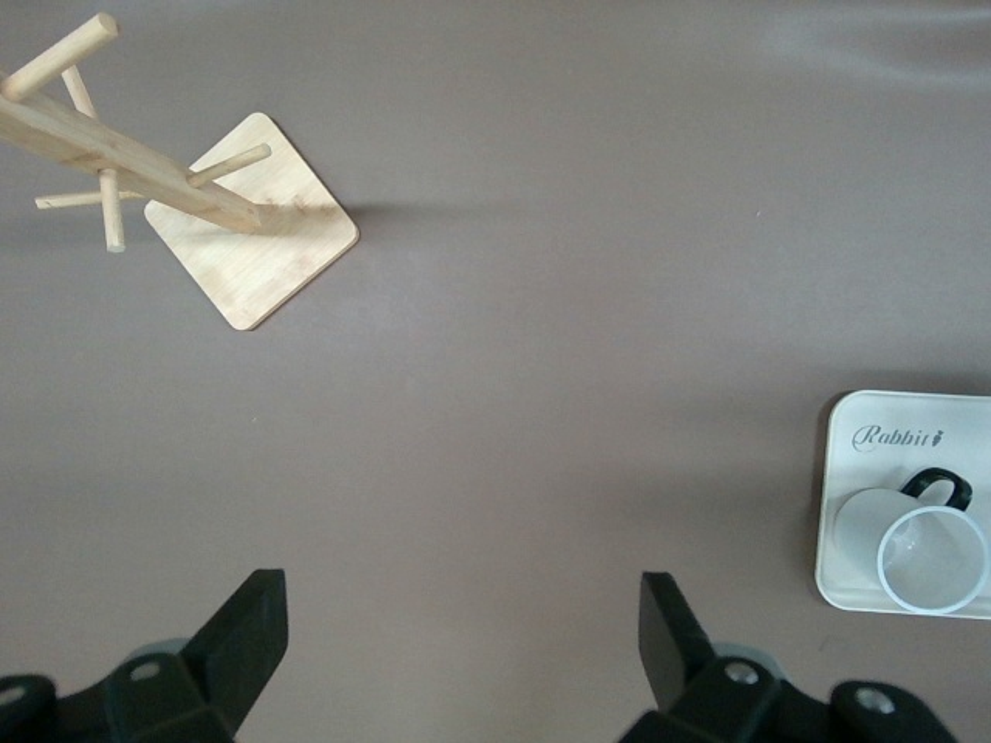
What about the wooden peg seen at (101,30), within 0.4 m of the jaw tips?
A. Yes B. No
Answer:
A.
